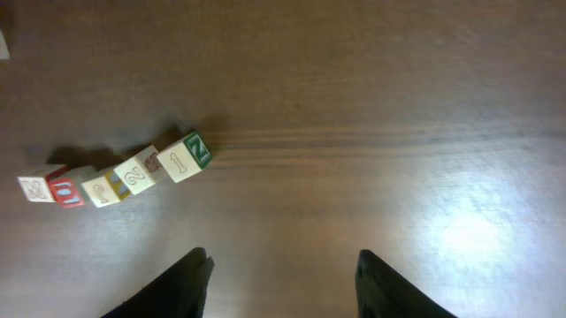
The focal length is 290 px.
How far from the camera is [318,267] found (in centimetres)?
30.3

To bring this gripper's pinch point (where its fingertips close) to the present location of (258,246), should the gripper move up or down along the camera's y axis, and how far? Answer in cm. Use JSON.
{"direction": "down", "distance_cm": 5.9}

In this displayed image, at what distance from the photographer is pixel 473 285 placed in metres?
0.28

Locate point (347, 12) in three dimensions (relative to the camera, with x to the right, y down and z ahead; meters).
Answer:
(0.048, -0.106, 0.207)

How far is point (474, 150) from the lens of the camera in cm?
23.1

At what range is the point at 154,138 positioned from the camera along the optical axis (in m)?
0.27

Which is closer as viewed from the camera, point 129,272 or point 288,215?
point 288,215

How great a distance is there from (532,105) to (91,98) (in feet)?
1.22

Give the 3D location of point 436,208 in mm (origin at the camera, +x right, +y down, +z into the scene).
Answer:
(140, 46, 256)

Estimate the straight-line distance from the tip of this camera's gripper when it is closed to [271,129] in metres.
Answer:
0.17

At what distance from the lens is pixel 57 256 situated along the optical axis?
1.200 feet

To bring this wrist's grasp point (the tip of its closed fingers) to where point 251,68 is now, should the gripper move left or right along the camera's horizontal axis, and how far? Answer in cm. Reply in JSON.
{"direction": "left", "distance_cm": 2.3}

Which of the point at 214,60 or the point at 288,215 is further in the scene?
the point at 288,215

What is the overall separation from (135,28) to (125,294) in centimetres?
32.9

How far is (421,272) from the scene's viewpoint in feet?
0.94

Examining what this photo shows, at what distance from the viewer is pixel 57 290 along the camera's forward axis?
0.39m

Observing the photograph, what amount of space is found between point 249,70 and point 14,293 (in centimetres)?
48.3

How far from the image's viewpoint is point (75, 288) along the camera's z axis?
385mm

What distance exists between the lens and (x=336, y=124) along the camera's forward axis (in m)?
0.24

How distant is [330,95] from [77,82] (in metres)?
0.23

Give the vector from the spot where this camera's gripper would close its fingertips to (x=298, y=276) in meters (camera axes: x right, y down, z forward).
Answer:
(0.020, 0.095, 0.219)

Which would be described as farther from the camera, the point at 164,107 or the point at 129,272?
the point at 129,272

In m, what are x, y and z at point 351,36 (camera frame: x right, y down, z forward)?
(0.053, -0.091, 0.213)

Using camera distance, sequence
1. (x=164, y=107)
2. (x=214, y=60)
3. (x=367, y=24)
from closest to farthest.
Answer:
(x=367, y=24)
(x=214, y=60)
(x=164, y=107)

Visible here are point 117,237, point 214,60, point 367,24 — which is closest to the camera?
point 367,24

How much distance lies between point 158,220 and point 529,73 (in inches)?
13.97

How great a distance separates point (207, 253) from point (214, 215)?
54 millimetres
